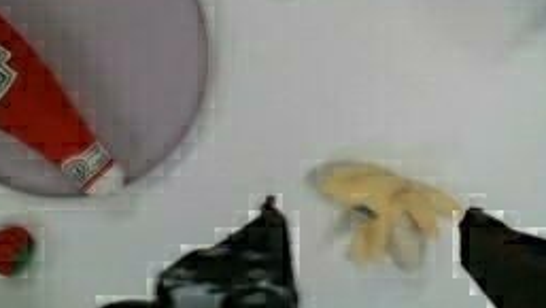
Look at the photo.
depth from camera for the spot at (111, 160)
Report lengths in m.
~0.544 m

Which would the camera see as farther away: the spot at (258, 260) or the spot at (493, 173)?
the spot at (493, 173)

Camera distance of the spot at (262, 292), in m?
~0.114 m

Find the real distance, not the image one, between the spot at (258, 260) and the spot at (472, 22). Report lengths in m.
~0.517 m

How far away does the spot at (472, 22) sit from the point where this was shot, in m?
~0.595 m

